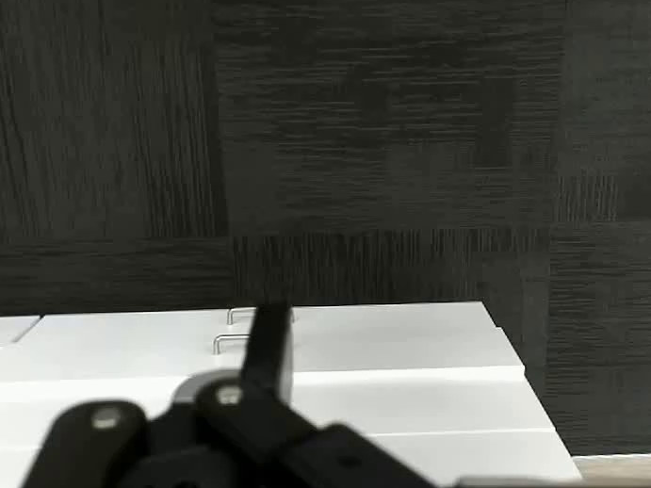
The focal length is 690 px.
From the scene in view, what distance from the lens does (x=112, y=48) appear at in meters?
1.170

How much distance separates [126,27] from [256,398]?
1.156m

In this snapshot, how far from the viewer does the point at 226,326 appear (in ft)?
3.770

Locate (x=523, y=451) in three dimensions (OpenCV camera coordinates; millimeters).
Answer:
(219, 230, 752)

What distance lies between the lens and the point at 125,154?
1.221 meters

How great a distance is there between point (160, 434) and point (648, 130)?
4.161 ft

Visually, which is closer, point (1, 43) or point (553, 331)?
point (1, 43)

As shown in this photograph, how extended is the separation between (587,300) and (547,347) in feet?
0.391

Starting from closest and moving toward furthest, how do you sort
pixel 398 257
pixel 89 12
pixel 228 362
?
pixel 228 362
pixel 89 12
pixel 398 257

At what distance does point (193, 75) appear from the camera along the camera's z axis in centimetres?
118.1

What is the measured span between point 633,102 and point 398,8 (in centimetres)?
44.3

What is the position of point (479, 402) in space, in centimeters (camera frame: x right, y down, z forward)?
(19.5, 20.2, 86.6)

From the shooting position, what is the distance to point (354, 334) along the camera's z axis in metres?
1.096

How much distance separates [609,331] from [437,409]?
0.628 m

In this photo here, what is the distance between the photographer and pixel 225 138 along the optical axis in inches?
47.72

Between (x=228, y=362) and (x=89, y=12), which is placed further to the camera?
(x=89, y=12)

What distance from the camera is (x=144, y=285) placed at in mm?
1291

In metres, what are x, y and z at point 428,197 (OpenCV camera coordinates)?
(0.185, -0.084, 1.241)

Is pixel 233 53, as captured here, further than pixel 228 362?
Yes

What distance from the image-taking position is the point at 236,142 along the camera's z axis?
1.214 metres

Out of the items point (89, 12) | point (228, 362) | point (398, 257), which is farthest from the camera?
point (398, 257)

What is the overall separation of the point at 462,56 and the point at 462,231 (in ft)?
1.014

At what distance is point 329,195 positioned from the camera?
4.068 ft
